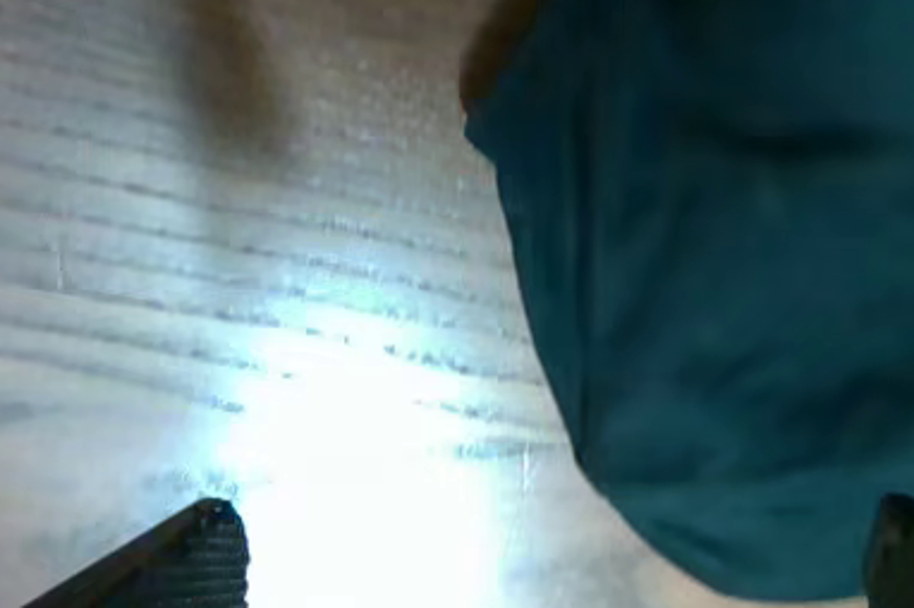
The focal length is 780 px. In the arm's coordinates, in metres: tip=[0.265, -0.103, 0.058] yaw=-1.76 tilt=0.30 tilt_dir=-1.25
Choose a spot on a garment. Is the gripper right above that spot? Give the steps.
Garment: at (884, 125)
Going straight down, the gripper lands at: (447, 322)
Offset right in the image ≈ 0.096 m
Offset up in the image ≈ 0.040 m
Image right, in the arm's axes = (cos(yaw), sin(yaw)) = (cos(-1.76), sin(-1.76)) = (-0.188, -0.982)
Image up, in the arm's axes = (-sin(yaw), cos(yaw)) = (0.982, -0.188)
Move = offset right · image right + offset up · image up = 0.096 · (-0.188, -0.982) + 0.040 · (0.982, -0.188) = (0.021, -0.102) m
Goal = tip + move = (0.265, -0.103) + (0.021, -0.102) = (0.286, -0.205) m
Distance to move = √(0.021² + (-0.102)²) = 0.104 m
Lined up (within 0.02 m)? 0.104 ≥ 0.02, so no
